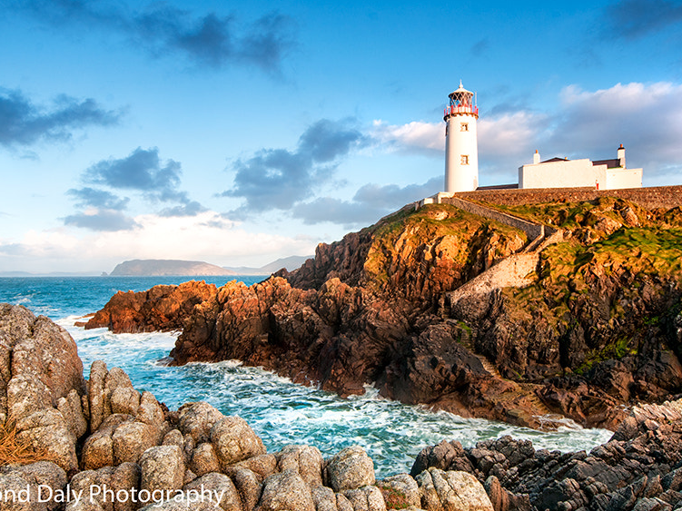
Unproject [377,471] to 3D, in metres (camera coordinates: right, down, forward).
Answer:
(1.65, 9.61, 21.14)

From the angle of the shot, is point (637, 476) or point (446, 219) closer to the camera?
point (637, 476)

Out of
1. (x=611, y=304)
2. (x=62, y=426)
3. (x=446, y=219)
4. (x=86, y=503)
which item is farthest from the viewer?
(x=446, y=219)

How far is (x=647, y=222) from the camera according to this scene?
140ft

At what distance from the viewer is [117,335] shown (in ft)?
188

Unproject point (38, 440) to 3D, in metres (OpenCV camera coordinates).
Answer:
(-6.14, 3.81, 10.36)

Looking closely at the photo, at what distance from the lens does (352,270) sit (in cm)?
4660

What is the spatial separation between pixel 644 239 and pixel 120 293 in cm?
5852

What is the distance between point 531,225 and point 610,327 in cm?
1192

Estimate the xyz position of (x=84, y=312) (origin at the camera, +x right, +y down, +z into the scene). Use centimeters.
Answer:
(-4122, 944, 8232)

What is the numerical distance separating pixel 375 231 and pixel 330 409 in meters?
23.4

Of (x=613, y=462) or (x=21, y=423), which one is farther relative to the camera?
(x=613, y=462)

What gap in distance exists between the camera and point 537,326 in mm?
30799

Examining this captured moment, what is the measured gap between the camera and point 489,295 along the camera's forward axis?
33.7 meters

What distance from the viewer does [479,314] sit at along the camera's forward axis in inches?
1301

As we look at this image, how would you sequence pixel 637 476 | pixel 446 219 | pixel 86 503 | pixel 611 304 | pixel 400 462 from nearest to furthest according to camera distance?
pixel 86 503
pixel 637 476
pixel 400 462
pixel 611 304
pixel 446 219

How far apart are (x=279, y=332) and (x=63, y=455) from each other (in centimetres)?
3085

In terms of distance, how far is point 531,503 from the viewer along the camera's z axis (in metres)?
14.8

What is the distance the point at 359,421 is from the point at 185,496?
19327 millimetres

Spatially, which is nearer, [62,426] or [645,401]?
[62,426]

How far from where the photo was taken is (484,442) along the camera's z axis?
19.1m

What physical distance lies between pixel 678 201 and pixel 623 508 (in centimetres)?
4255

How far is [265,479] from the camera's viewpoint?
1059 centimetres
